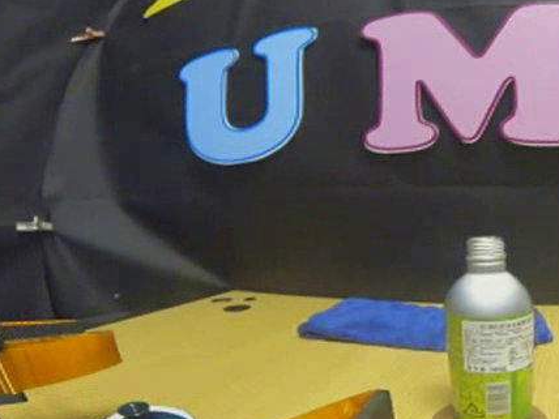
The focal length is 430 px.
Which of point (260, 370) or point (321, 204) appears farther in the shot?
point (321, 204)

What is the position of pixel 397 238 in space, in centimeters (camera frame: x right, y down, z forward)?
(19.7, 5.3, 69.3)

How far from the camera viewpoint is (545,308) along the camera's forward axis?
53.4 cm

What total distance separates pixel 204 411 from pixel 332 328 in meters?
0.23

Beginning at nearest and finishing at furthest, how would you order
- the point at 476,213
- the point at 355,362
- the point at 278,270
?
the point at 355,362
the point at 476,213
the point at 278,270

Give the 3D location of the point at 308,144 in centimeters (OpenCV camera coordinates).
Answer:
(4.8, -13.4, 78.5)

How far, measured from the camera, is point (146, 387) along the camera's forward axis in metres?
0.44

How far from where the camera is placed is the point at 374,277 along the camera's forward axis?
2.387 ft

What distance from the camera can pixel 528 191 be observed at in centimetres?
55.8

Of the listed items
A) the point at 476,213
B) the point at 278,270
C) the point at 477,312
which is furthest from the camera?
the point at 278,270

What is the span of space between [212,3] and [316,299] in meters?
0.79

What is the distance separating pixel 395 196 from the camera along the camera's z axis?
69.0 cm

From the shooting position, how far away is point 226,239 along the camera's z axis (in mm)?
927

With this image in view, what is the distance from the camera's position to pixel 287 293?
33.57 inches

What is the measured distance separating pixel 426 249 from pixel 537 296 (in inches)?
7.93

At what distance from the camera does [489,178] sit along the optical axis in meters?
0.59

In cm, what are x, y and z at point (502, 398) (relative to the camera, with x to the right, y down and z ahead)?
(14.7, 15.1, 24.2)

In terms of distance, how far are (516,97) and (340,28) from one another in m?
0.36

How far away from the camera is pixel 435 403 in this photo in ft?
1.04

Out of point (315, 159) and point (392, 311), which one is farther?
point (315, 159)

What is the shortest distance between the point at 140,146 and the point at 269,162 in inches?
13.54

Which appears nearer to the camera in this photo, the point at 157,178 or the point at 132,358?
the point at 132,358

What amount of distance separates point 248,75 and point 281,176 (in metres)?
0.26
